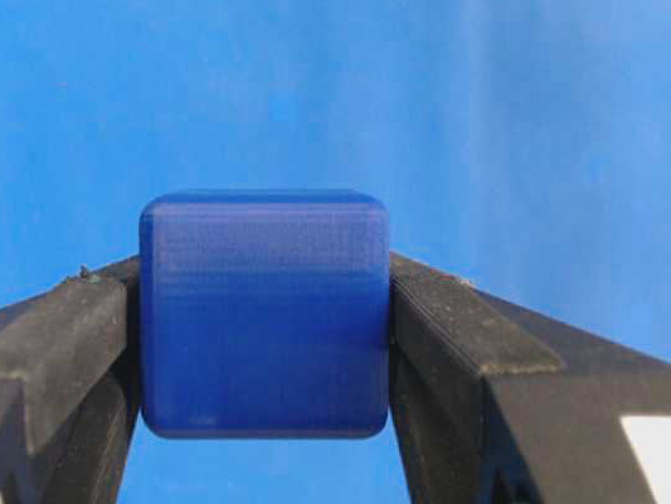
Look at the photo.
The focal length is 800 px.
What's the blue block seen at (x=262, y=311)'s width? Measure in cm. approx. 4.2 centimetres
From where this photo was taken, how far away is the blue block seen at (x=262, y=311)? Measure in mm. approx. 135 millimetres
